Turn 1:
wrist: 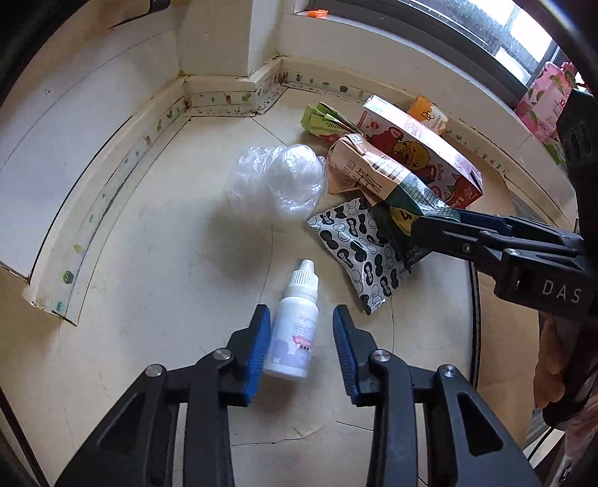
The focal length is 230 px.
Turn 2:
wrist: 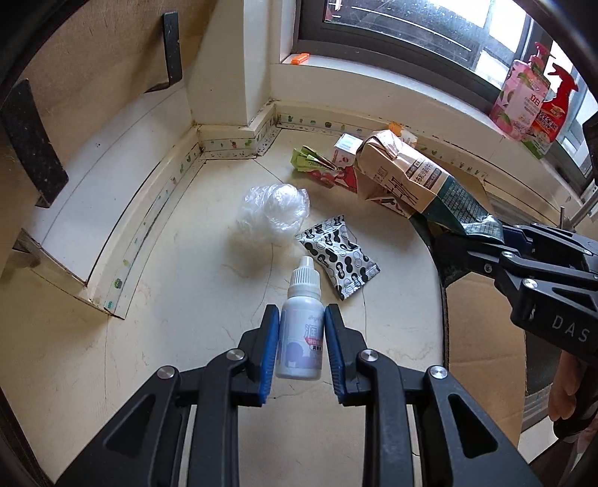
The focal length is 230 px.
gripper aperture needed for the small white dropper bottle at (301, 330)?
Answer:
Maybe 2.2 cm.
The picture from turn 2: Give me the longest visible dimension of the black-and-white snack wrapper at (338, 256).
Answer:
7.5 cm end to end.
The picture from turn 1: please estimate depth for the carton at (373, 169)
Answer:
14.3 cm from the camera.
